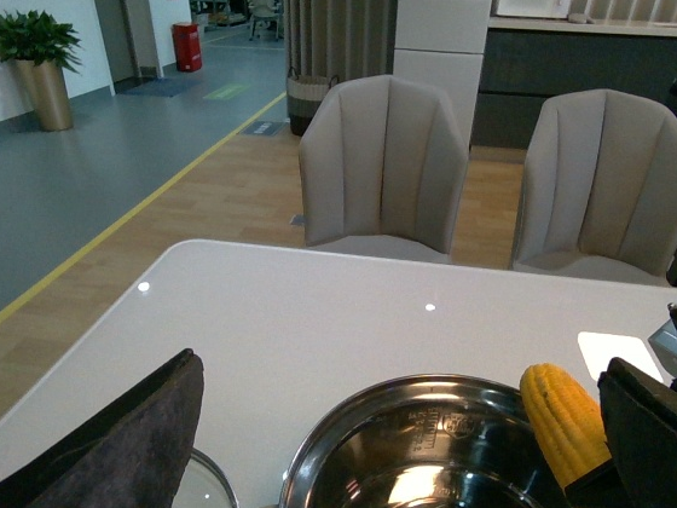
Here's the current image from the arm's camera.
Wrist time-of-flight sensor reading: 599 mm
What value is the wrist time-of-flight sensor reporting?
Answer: The wrist time-of-flight sensor reports 599 mm.
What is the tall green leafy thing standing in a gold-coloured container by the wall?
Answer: It is a potted plant.
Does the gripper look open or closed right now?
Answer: Open, with its fingers apart.
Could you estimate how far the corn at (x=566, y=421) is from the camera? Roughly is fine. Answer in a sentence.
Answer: In this image, the depth of the corn at (x=566, y=421) is roughly 0.28 metres.
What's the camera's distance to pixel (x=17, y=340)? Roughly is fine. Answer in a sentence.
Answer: From the look of it, pixel (x=17, y=340) is 1.78 metres from the camera.
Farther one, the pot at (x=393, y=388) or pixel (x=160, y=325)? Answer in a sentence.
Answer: Between the pot at (x=393, y=388) and pixel (x=160, y=325), the object deeper in the scene is pixel (x=160, y=325).
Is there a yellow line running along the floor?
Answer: Yes, there is.
